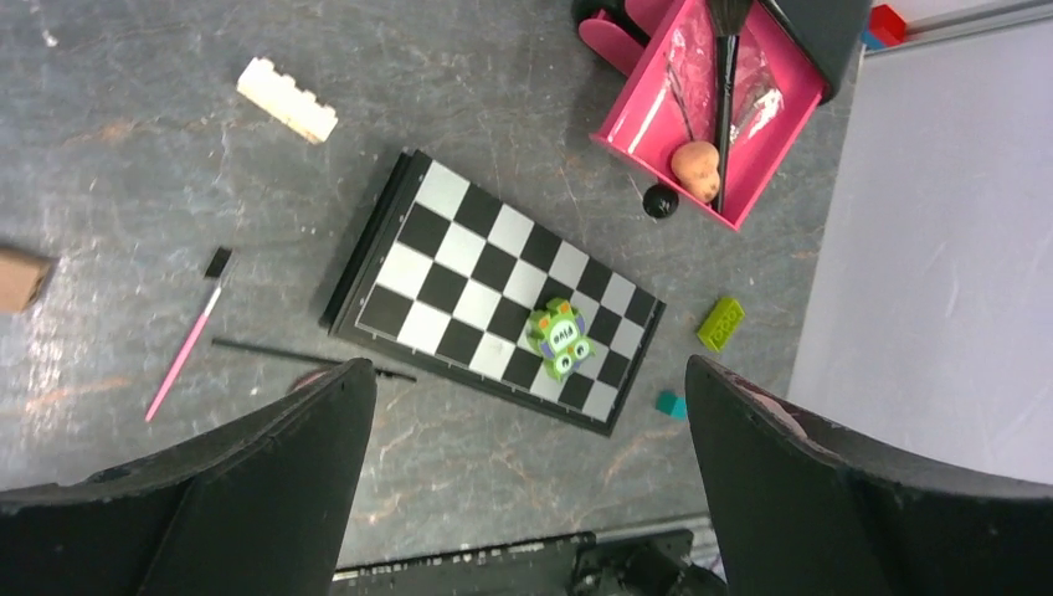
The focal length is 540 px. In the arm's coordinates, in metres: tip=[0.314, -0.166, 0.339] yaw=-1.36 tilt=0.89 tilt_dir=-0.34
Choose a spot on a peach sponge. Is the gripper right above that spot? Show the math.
Peach sponge: pixel (695, 168)
Going straight down, the gripper lands at: (308, 269)
Gap right in the picture ≈ 0.279 m
Gap up in the picture ≈ 0.077 m
Picture right, in the arm's axes = (cos(yaw), sin(yaw)) = (cos(-1.36), sin(-1.36)) = (0.209, -0.978)
Picture up, in the arm's axes = (-sin(yaw), cos(yaw)) = (0.978, 0.209)
Move = gap right × picture right + gap up × picture up = 0.279 × (0.209, -0.978) + 0.077 × (0.978, 0.209) = (0.134, -0.257) m
Goal = tip + move = (0.314, -0.166) + (0.134, -0.257) = (0.448, -0.423) m
Length of the move = √(0.134² + (-0.257)²) = 0.290 m
Lined up (within 0.02 m)? 0.290 ≥ 0.02, so no
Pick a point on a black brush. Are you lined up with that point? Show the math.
Black brush: pixel (724, 87)
Going straight down, the gripper lands at: (308, 269)
Gap right in the picture ≈ 0.311 m
Gap up in the picture ≈ 0.144 m
Picture right, in the arm's axes = (cos(yaw), sin(yaw)) = (cos(-1.36), sin(-1.36)) = (0.209, -0.978)
Picture up, in the arm's axes = (-sin(yaw), cos(yaw)) = (0.978, 0.209)
Move = gap right × picture right + gap up × picture up = 0.311 × (0.209, -0.978) + 0.144 × (0.978, 0.209) = (0.206, -0.274) m
Goal = tip + move = (0.314, -0.166) + (0.206, -0.274) = (0.520, -0.440) m
Length of the move = √(0.206² + (-0.274)²) = 0.343 m
Lined up (within 0.02 m)? 0.343 ≥ 0.02, so no
